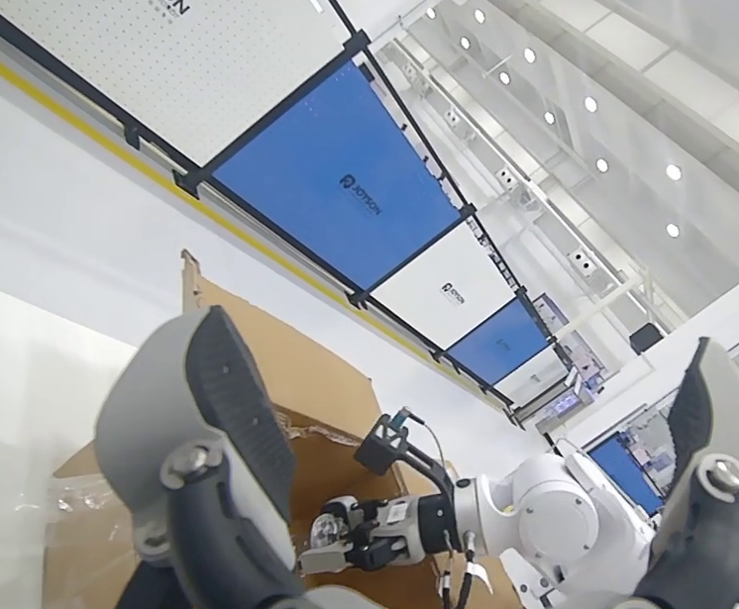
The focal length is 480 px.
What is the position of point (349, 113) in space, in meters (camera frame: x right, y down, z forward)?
(-0.105, -1.025, 2.617)

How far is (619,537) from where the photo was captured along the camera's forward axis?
0.40 m

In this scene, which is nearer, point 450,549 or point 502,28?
point 450,549

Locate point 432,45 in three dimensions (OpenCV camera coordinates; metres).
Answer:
(0.953, -4.025, 7.320)

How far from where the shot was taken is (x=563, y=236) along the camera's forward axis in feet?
21.41

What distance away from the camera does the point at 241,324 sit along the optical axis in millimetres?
503

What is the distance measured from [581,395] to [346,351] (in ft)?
12.91

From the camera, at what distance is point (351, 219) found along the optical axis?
3.15 metres

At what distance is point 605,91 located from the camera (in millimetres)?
5705

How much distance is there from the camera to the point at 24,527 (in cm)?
39.9

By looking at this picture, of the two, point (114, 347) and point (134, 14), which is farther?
point (134, 14)

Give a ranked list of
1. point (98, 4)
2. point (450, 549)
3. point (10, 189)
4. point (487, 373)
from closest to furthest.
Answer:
point (450, 549), point (10, 189), point (98, 4), point (487, 373)

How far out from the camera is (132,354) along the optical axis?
24.09 inches

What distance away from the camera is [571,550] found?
1.299 feet

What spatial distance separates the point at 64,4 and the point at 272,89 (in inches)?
32.48

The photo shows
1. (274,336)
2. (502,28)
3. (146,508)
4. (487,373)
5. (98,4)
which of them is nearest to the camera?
(146,508)

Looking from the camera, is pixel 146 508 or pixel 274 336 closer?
pixel 146 508

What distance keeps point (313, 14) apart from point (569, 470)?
236.4 centimetres

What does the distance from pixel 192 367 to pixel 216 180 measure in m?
2.74

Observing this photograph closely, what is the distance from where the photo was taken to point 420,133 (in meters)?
2.86

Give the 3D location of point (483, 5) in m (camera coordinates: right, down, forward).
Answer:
(1.672, -4.499, 6.929)

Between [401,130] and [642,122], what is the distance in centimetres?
430.9

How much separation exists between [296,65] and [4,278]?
1.58m
